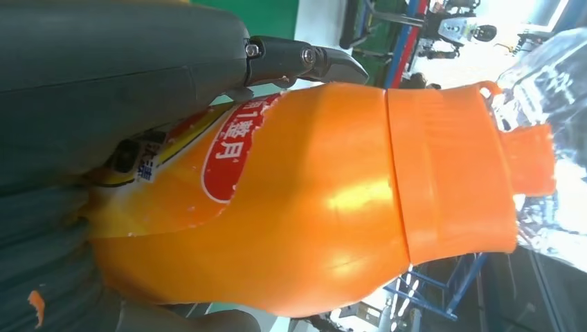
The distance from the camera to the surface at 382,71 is 2.08 metres.
